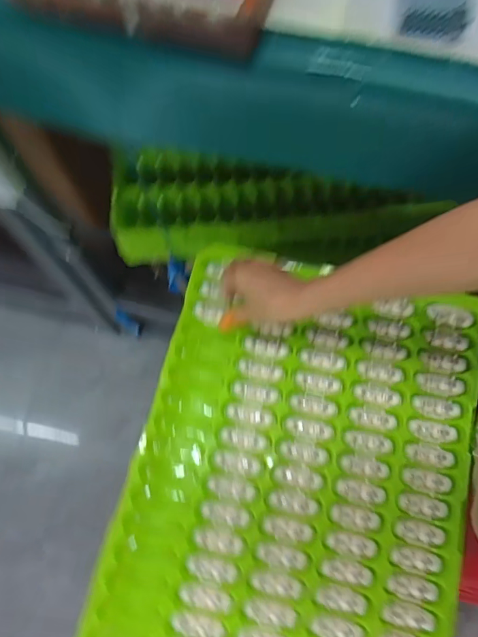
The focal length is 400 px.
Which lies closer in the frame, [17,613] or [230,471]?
[230,471]

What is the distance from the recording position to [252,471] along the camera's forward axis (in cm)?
45.9

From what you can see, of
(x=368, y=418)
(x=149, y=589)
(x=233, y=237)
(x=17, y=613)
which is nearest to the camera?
(x=149, y=589)

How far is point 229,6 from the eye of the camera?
366mm

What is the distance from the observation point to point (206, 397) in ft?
1.647

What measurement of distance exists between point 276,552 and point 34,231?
67.1 cm

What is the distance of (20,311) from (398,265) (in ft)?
3.663

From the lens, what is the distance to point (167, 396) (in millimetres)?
499

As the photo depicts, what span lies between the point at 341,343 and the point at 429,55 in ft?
0.947

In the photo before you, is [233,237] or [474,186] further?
[233,237]

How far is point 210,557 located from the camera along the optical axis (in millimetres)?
419

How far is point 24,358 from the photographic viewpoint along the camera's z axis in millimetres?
1224

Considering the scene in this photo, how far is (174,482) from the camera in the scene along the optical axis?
45.3 centimetres

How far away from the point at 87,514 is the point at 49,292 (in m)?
0.579

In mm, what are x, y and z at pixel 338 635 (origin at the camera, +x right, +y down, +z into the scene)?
(110, 354, 369)

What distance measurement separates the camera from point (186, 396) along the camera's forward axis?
50.0 cm

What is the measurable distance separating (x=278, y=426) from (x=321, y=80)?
0.347 m

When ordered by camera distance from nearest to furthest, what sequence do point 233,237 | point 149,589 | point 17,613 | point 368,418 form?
point 149,589 → point 368,418 → point 233,237 → point 17,613

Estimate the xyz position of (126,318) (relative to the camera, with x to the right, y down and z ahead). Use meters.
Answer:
(-0.282, 0.024, 1.081)

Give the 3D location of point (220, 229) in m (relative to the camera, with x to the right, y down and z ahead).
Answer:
(-0.026, -0.126, 0.709)

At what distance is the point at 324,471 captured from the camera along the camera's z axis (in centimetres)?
45.1

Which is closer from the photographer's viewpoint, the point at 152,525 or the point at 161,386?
the point at 152,525

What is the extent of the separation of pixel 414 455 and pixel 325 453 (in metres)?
0.109
